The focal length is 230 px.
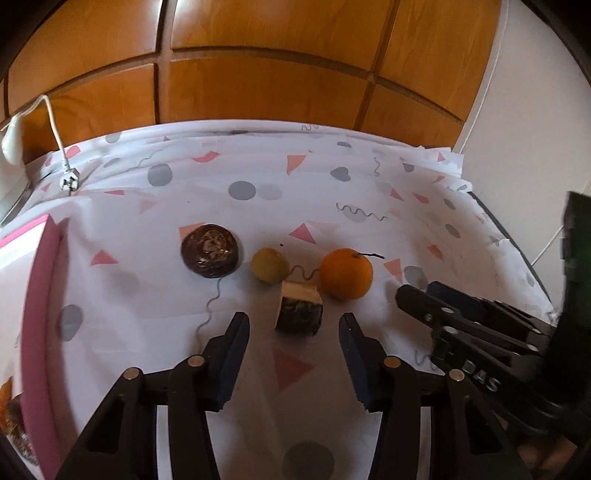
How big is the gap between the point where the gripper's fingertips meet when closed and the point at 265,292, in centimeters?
3.7

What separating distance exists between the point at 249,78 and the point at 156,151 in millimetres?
189

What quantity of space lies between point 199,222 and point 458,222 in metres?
0.386

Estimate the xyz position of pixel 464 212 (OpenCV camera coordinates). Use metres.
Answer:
(0.334, -0.088, 0.345)

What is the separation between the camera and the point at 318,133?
0.368 metres

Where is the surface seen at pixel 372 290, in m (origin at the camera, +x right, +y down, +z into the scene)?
(0.066, 0.027, 0.179)

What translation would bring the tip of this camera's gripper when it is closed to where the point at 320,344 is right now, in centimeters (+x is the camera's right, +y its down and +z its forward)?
(1.8, 2.2, 1.0)

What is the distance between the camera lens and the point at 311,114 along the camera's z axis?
363mm

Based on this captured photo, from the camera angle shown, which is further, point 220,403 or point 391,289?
point 391,289

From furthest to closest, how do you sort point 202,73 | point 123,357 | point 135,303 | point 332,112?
1. point 332,112
2. point 202,73
3. point 135,303
4. point 123,357

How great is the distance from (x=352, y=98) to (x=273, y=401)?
477 mm

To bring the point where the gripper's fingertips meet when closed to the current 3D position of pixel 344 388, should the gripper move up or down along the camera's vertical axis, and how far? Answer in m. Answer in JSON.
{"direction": "down", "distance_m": 0.047}

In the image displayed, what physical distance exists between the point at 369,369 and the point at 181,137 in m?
0.383

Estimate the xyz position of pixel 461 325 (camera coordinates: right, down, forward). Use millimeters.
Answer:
(89, 36, 92)

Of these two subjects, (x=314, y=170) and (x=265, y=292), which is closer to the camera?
(x=265, y=292)

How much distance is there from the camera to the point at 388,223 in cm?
25.2

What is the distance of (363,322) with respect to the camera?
0.516 ft

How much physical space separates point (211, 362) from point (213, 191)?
194mm

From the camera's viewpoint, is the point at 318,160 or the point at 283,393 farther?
the point at 318,160

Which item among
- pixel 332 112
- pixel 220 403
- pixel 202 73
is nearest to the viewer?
pixel 220 403

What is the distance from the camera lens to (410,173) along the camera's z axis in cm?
32.6

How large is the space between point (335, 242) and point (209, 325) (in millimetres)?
136

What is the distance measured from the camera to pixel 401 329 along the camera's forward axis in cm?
15.7

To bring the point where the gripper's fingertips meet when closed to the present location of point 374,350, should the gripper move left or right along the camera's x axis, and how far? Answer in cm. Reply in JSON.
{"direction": "right", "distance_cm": 3.3}

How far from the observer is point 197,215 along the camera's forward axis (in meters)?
0.198

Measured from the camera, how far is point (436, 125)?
1.427ft

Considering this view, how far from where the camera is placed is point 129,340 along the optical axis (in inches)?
4.31
